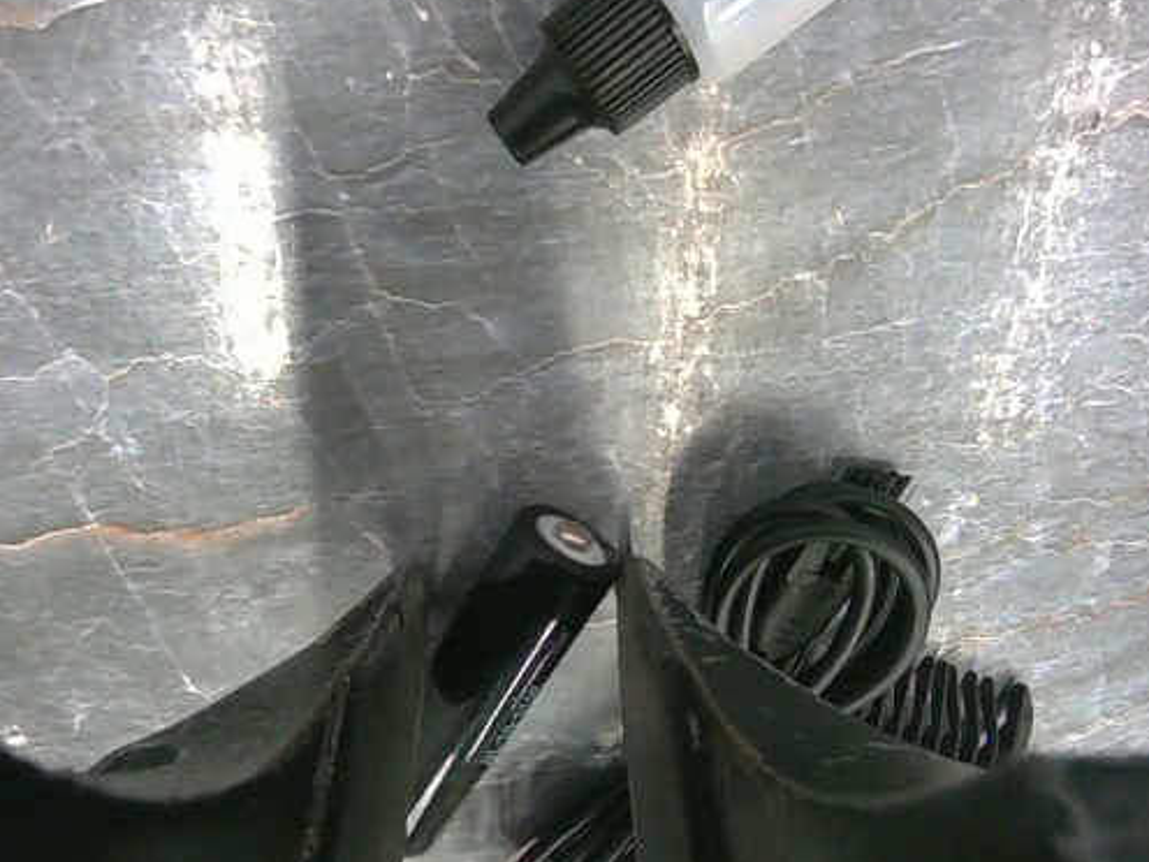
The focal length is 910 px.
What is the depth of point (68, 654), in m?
0.151
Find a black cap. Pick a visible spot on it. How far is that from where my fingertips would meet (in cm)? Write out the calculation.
Where the fingertips would meet: pixel (519, 582), depth ≈ 14.9 cm
Black cap: pixel (617, 59), depth ≈ 10.1 cm
Ahead = object depth − fingertip depth = 10.1 − 14.9 = -4.8 cm
Right of the fingertips ≈ 1.1 cm
Down from the fingertips ≈ -6.4 cm
Distance = √(ahead² + right² + down²) = √((-4.8)² + 1.1² + (-6.4)²) = 8.1 cm
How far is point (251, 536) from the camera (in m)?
0.144
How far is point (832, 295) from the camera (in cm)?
13.4
